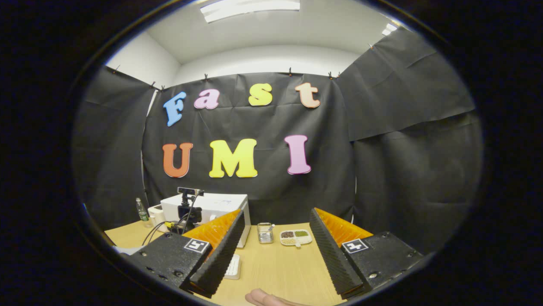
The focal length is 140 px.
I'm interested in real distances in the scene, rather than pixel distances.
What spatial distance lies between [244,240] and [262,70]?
1674 mm

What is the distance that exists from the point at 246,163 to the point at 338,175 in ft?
2.25

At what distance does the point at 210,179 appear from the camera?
97.0 centimetres

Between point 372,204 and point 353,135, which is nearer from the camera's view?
point 372,204

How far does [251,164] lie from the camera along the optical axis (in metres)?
0.99

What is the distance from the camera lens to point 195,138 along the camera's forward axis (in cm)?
99.2

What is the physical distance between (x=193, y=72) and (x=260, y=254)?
2285 mm

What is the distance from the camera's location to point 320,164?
963 millimetres

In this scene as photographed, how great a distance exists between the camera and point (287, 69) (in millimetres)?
1154

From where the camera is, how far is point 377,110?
616 mm

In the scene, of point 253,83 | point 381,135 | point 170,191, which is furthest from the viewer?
point 253,83

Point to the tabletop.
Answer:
(277,270)

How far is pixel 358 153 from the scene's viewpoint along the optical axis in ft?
2.74

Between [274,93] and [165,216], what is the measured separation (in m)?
1.27

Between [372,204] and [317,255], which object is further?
[372,204]

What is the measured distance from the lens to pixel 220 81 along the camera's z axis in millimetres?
1092

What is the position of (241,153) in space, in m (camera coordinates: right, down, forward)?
(-0.221, 0.001, 1.009)

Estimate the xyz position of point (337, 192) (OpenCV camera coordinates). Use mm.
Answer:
(489, 324, 898)
